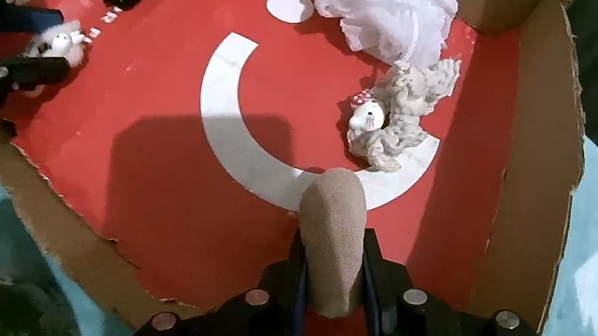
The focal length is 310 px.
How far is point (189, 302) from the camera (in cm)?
10.8
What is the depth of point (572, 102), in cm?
9.5
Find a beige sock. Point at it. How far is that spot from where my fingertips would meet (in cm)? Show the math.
Where the fingertips would meet: at (333, 244), depth ≈ 12.9 cm
Beige sock: at (332, 210), depth ≈ 9.9 cm
Forward = object depth - fingertip depth = 9.9 - 12.9 = -3.0 cm
Right of the fingertips ≈ -0.1 cm
Down from the fingertips ≈ -2.0 cm
Total distance = √(forward² + right² + down²) = √((-3.0)² + (-0.1)² + (-2.0)²) = 3.6 cm
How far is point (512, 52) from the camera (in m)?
0.172
